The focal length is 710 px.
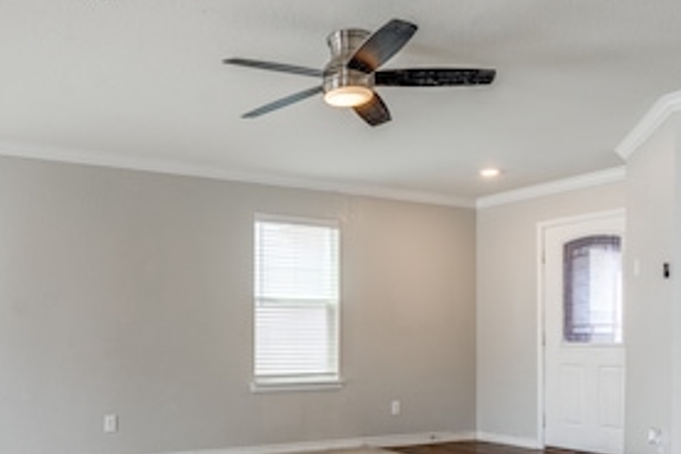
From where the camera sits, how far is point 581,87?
464cm

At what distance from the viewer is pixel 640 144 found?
5673mm

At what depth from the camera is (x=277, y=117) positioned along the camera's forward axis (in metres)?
4.74

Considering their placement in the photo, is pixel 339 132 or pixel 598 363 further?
pixel 598 363

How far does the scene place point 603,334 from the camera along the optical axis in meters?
6.66

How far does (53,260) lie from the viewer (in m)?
5.14

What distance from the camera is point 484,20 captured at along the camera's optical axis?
141 inches

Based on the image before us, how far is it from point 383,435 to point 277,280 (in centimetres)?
187

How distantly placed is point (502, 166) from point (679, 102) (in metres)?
1.68

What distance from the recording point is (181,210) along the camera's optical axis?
5871 mm

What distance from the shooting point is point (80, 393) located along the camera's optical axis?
201 inches

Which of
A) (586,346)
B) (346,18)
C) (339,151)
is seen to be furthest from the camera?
(586,346)

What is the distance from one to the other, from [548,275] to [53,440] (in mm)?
4732

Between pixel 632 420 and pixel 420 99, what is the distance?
115 inches

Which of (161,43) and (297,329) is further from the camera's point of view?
(297,329)

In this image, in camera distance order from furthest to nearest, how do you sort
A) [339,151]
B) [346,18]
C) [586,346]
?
[586,346] > [339,151] > [346,18]

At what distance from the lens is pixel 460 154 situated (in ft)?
19.5

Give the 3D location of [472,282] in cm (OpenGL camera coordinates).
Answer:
(130, -62, -774)

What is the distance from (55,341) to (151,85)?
7.20ft

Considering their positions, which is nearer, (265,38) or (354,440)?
(265,38)

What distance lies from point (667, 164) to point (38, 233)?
428 cm

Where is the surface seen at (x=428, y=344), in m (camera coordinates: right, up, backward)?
(0.83, -1.20, -7.29)

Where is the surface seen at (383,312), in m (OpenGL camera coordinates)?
(0.38, -0.85, -7.02)
